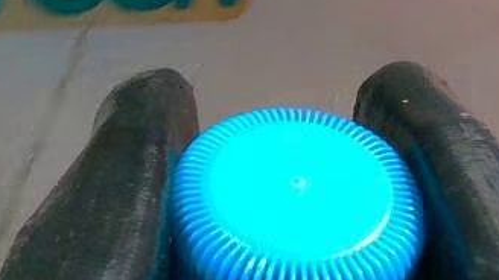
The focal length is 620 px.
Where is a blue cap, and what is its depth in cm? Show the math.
Position in the image: (300, 216)
Edges: (175, 243), (422, 243)
Span in pixels = 422 - 175 = 247 px
True span ≈ 2.8 cm
Distance = focal length · true span / span in pixels = 620 · 2.8 / 247 = 7.0 cm
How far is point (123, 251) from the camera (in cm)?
6.0
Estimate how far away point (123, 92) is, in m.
0.087
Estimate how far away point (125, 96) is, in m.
0.085
